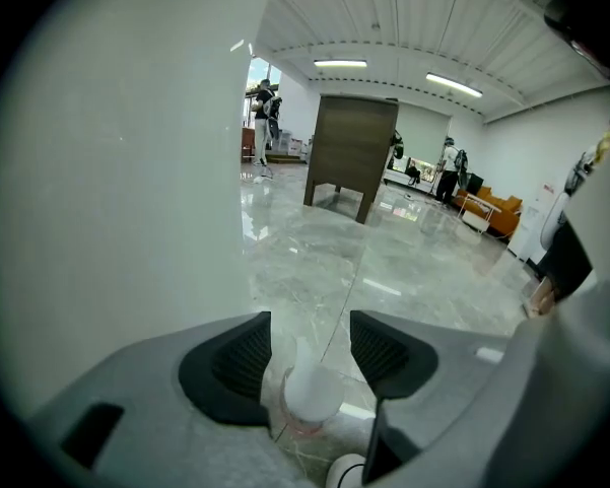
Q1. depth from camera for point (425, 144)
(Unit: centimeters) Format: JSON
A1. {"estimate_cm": 327.2}

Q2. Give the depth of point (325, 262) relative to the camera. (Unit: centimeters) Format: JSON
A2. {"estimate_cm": 60.8}

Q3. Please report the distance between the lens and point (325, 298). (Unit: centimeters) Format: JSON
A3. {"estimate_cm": 46.1}

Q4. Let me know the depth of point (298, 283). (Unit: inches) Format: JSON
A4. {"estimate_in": 19.7}

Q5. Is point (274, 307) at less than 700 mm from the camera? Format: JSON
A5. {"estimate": true}

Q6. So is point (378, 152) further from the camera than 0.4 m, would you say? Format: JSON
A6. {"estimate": true}

